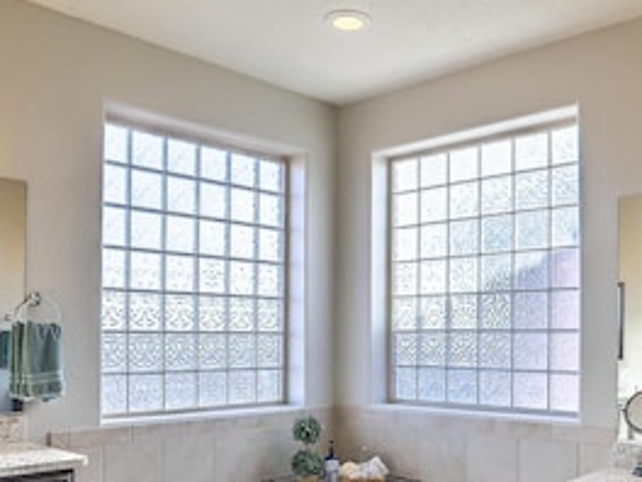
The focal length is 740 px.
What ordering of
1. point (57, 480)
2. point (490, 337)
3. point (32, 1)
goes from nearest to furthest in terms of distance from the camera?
point (57, 480) < point (32, 1) < point (490, 337)

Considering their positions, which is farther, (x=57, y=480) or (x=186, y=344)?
(x=186, y=344)

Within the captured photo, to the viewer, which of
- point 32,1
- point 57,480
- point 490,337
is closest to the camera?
point 57,480

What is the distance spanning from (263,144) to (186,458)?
1.81m

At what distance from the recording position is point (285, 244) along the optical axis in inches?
177

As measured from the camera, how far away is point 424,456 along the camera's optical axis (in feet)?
12.9

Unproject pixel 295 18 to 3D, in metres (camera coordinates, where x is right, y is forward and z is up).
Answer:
(-0.11, 3.45, 0.96)

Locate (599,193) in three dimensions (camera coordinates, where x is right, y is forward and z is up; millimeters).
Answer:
(1291, 3479, 204)

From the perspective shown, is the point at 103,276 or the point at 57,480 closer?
the point at 57,480

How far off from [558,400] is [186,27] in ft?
8.30

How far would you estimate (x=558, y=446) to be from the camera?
339 cm

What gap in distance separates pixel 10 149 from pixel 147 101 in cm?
74

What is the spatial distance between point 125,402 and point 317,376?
1189 mm

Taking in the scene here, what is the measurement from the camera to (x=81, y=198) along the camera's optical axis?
3.48m

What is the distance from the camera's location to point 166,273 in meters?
3.92

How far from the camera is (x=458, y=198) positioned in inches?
166

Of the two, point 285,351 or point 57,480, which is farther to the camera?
point 285,351

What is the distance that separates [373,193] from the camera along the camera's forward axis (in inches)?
175

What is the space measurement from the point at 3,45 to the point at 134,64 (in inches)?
24.5

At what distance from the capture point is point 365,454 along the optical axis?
13.8 feet

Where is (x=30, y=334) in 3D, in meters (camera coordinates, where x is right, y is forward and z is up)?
(-1.23, 3.14, -0.41)

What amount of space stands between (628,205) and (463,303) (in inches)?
42.4

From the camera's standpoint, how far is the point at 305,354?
4318mm
